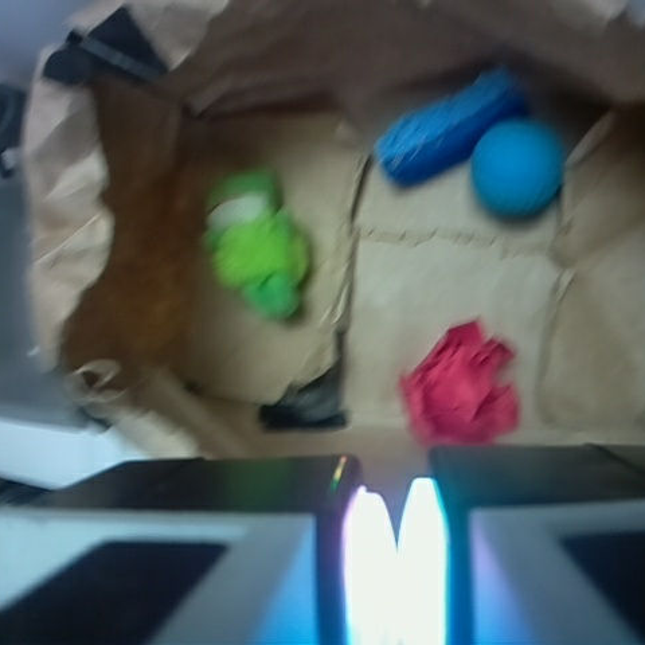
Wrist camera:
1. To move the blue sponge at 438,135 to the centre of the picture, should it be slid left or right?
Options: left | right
left
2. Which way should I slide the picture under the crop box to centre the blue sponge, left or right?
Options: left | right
left
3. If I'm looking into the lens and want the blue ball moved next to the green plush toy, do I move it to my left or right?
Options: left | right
right
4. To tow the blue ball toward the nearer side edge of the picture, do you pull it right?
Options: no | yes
yes
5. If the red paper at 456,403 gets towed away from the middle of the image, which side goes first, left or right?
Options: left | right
right
